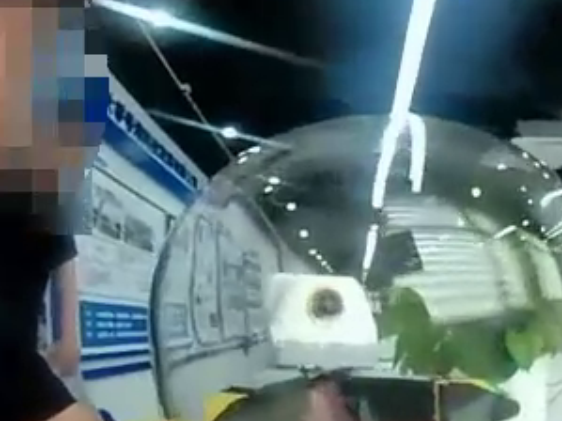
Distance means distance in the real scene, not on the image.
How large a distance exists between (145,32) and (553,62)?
3119mm

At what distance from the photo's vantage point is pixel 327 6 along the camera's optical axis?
2412 mm

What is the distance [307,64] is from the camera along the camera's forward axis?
2993 millimetres

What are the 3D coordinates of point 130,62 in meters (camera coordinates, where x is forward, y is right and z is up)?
(2.697, -1.183, 1.076)

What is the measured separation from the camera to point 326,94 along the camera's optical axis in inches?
130.57

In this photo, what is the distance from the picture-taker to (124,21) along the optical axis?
2.367 m

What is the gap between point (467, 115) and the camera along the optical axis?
3.391 meters

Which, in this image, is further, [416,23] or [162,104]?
[162,104]

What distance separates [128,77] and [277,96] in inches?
51.85

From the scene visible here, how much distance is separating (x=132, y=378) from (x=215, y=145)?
2588 millimetres

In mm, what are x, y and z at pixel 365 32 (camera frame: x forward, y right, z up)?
(2583, 525, 1263)

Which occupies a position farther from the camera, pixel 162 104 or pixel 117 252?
pixel 162 104

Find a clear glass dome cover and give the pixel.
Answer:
[384,341]

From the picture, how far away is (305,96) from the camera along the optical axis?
133.10 inches

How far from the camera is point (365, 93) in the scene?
3.229 m

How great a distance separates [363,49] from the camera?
108.54 inches

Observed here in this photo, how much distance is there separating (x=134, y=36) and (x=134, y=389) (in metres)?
2.330
